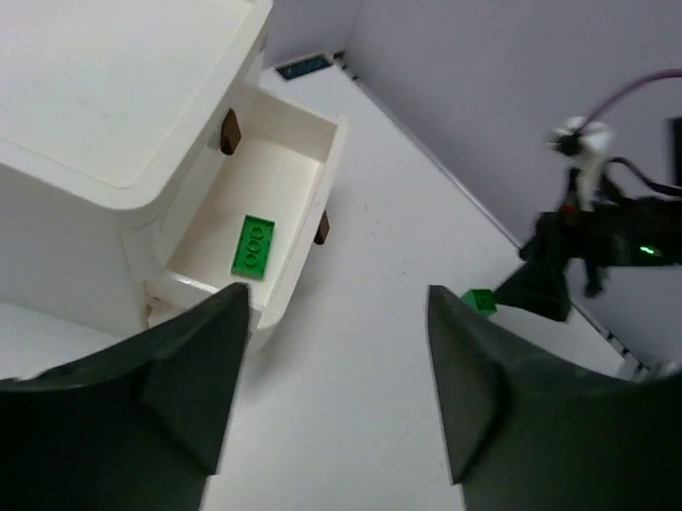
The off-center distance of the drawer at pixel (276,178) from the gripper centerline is 8.4 cm left.
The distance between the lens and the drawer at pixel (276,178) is 50.9 cm.
